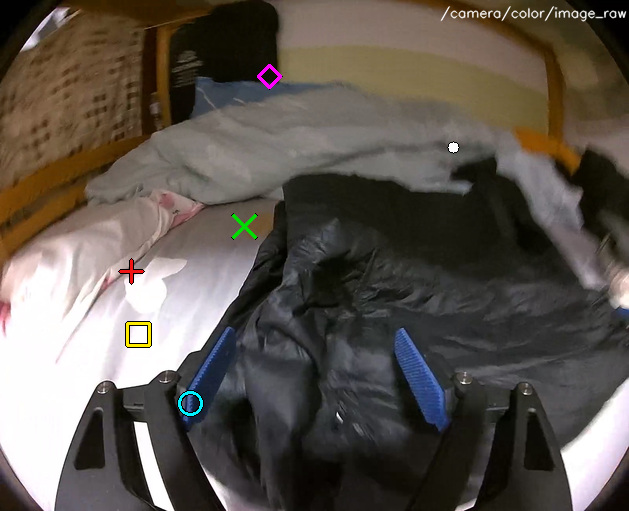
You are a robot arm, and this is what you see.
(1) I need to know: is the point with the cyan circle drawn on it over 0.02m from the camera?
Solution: Yes
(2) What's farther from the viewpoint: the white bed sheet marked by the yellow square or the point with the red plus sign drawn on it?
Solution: The point with the red plus sign drawn on it is farther.
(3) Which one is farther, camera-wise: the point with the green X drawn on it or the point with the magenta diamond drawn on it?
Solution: It would be the point with the magenta diamond drawn on it.
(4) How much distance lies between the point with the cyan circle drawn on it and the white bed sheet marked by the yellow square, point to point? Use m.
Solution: Roughly 0.212m in a straight line.
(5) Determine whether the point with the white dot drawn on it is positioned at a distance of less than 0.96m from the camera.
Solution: Yes
